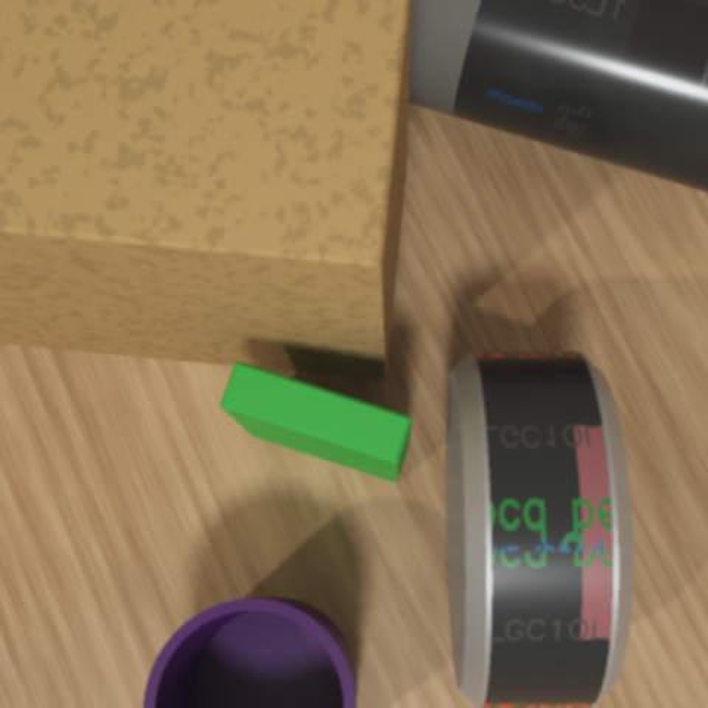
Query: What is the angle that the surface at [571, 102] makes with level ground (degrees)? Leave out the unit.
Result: 58
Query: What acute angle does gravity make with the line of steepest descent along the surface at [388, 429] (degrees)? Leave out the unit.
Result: 90
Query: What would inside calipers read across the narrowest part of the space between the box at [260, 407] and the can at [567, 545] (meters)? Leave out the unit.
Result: 0.010
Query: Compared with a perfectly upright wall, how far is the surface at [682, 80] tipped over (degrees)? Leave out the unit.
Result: 61
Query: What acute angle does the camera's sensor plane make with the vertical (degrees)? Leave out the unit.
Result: 78
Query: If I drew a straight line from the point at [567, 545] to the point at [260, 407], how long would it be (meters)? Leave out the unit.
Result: 0.078
